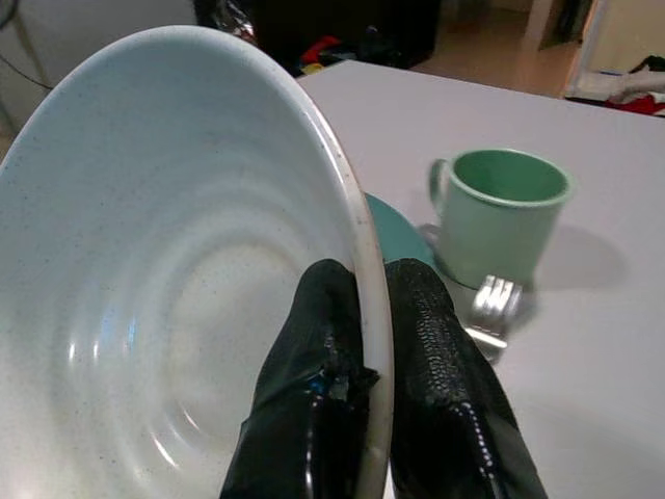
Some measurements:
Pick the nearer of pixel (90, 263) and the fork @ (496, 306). pixel (90, 263)
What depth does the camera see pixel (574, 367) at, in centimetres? 26.5cm
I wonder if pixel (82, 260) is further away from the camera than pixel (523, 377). no
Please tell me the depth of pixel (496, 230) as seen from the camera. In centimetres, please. 28.5cm
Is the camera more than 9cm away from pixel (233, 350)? yes
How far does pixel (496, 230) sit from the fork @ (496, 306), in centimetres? 5.2cm
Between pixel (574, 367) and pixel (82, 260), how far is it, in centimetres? 27.5cm
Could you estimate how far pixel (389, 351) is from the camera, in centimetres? 6.4cm
